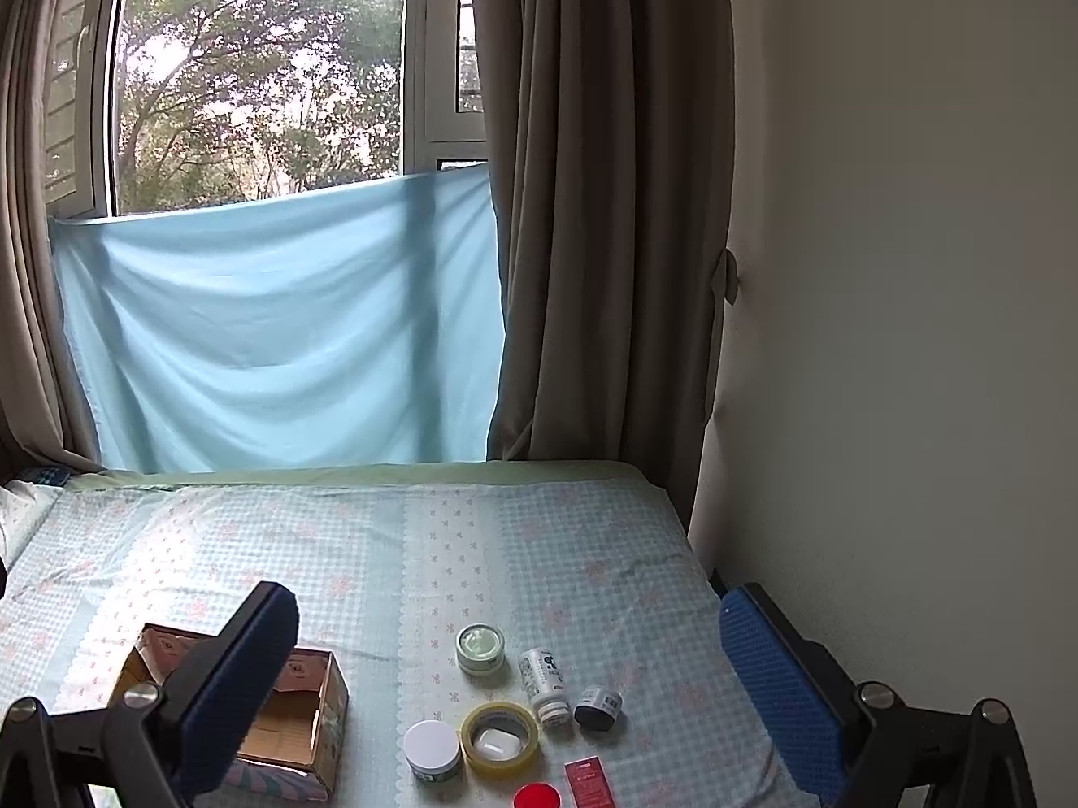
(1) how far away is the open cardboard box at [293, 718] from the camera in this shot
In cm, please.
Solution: Close to 56.2 centimeters.
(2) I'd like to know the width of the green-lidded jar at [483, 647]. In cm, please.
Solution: It measures about 7.0 centimeters.
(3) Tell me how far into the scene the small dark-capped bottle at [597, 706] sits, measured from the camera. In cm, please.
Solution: About 55.6 centimeters from the camera.
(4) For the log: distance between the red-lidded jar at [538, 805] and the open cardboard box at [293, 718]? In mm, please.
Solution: It comes to 347 millimeters.
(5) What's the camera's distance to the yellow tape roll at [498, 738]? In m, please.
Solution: I'd say 0.552 meters.
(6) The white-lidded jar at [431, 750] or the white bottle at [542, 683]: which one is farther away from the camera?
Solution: The white bottle is more distant.
